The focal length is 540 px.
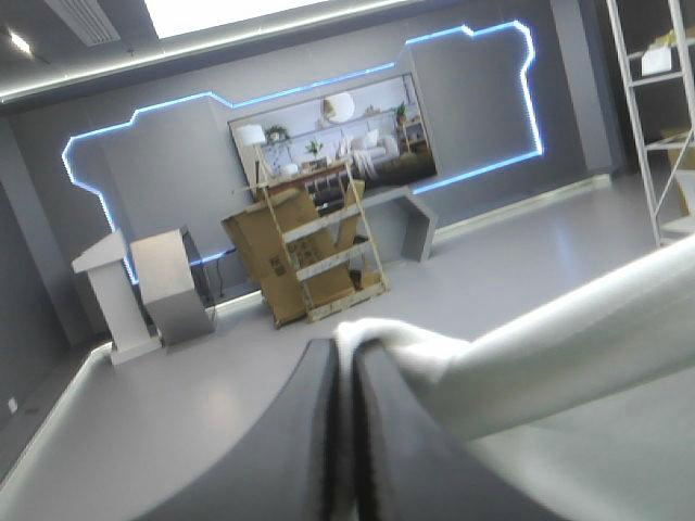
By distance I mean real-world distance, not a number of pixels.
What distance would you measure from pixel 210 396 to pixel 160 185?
8.156ft

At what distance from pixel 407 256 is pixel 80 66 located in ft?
11.269

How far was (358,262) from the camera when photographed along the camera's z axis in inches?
186.17

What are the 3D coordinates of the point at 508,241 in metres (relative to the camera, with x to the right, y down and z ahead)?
(1.503, 0.069, 4.885)

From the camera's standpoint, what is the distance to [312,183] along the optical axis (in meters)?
4.962

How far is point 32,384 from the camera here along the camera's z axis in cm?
403.2

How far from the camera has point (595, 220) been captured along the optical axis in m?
4.760

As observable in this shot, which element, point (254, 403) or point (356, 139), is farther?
point (356, 139)

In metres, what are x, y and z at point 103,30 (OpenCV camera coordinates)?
(-1.701, -1.446, 3.855)

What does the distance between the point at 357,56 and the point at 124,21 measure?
7.820ft

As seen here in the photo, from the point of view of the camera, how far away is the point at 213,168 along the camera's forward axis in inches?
206.72

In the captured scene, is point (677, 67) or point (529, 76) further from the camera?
point (529, 76)

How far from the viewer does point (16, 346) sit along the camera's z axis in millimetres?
4006

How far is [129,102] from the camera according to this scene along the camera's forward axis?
5.097 meters

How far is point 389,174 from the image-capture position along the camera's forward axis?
566.0 centimetres

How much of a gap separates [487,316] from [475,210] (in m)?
2.715
